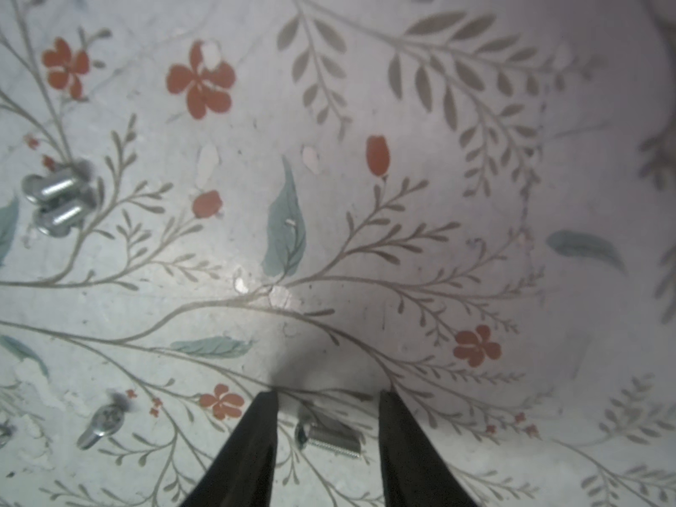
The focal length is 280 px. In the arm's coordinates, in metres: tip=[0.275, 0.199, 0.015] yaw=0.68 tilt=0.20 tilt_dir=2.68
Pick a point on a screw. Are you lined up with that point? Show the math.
Screw: at (339, 440)
Spot straight below the gripper: (329, 399)
Gap right in the picture ≈ 0.004 m
Gap up in the picture ≈ -0.016 m
Picture right, in the arm's axes = (cos(yaw), sin(yaw)) = (cos(0.68), sin(0.68)) = (0.778, 0.629)
Picture up, in the arm's axes = (-sin(yaw), cos(yaw)) = (-0.629, 0.778)
Move = gap right × picture right + gap up × picture up = 0.004 × (0.778, 0.629) + (-0.016) × (-0.629, 0.778) = (0.013, -0.010) m
Target = tip + move = (0.275, 0.199) + (0.013, -0.010) = (0.288, 0.189) m
Distance to move = √(0.013² + (-0.010)²) = 0.016 m
Lined up (within 0.02 m)? 0.016 < 0.02, so yes
